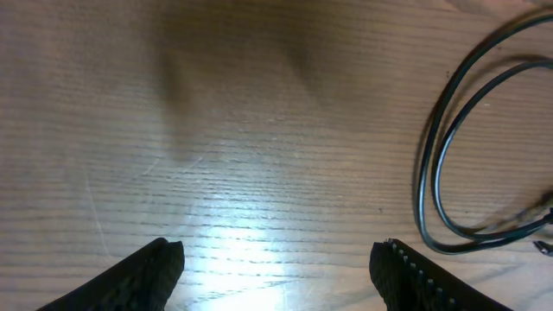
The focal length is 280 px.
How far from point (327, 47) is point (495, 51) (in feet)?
0.374

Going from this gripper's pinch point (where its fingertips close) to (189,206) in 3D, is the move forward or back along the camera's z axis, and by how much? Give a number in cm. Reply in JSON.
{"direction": "forward", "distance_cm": 7.0}

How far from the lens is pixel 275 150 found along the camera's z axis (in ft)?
0.548

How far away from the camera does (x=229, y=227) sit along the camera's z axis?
17.4 cm

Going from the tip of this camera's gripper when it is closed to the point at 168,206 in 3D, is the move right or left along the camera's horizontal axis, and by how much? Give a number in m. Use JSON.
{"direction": "left", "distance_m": 0.063}

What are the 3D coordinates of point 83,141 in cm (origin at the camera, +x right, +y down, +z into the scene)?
(-10.2, -0.8, 14.5)

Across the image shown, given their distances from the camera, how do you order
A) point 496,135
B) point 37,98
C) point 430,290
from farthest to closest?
1. point 496,135
2. point 37,98
3. point 430,290

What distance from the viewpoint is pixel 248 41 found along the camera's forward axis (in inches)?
5.85

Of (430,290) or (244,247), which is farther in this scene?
(244,247)

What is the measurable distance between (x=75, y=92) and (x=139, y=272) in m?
0.111

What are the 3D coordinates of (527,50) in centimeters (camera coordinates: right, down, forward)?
(16.4, -7.0, 18.3)

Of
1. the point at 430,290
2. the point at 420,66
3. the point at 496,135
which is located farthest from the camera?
the point at 496,135

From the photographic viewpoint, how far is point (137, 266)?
0.073 m

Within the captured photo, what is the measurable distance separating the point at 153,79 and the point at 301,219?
0.393 feet

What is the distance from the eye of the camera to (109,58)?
13.8 cm

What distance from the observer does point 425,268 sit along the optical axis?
0.072 metres

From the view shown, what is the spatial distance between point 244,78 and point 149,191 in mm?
83

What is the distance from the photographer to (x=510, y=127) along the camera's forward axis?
0.196m

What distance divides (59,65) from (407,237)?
0.771ft

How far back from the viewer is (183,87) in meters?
0.148

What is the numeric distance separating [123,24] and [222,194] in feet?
0.334

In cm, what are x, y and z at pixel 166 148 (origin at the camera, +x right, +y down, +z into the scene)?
(-6.2, -0.5, 15.4)

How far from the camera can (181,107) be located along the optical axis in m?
0.151

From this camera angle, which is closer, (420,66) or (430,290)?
(430,290)

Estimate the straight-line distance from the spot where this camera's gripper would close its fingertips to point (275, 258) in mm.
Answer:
96

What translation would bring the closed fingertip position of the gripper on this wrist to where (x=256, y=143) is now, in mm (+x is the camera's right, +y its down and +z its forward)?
(-12, -41, 68)

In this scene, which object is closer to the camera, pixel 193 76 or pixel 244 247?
pixel 193 76
